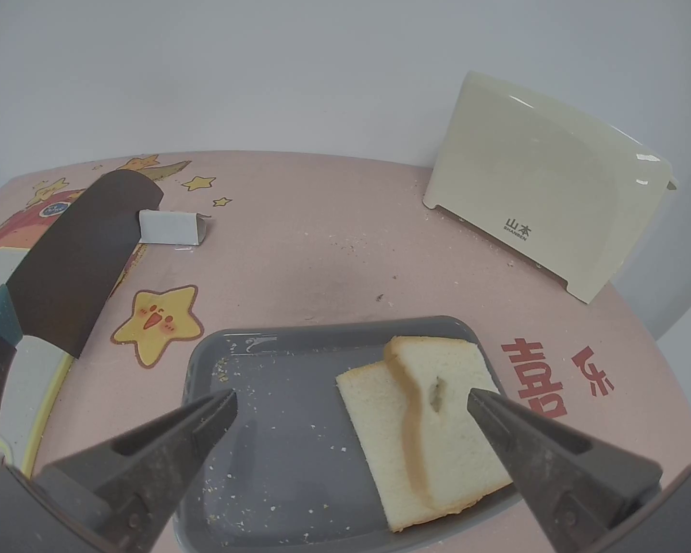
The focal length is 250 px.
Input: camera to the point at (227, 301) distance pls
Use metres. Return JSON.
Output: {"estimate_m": 0.15}
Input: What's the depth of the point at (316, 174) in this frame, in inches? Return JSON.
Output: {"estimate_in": 12}
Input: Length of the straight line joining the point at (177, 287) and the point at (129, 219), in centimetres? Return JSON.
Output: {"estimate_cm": 7}
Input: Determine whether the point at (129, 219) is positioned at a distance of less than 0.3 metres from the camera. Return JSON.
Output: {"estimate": true}
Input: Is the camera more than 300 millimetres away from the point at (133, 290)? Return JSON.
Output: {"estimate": false}
